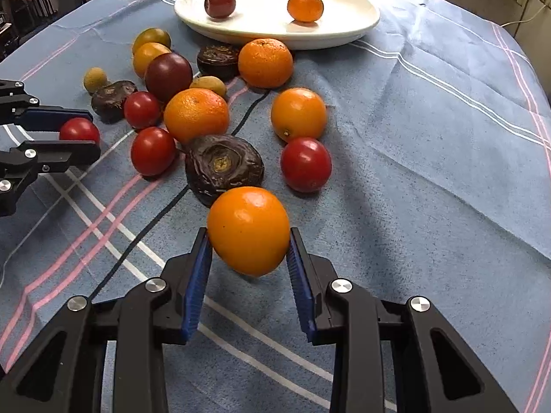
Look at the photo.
Input: Exceeds 7.3 centimetres in width: the orange at <246, 221>? Write 1 for yes and 0 for no.
Output: 0
Input: Given the orange at <246, 221> and the red tomato at <307, 163>, return the one closer to the camera.
Output: The orange, by the look of it.
Input: Edge to edge, how wide is the red tomato at <307, 163>? A rough figure will do.
Output: 3 centimetres, roughly.
Input: What's the distance between the red tomato at <307, 163> and the orange at <246, 221>? A rough figure will do.
Output: approx 6 centimetres
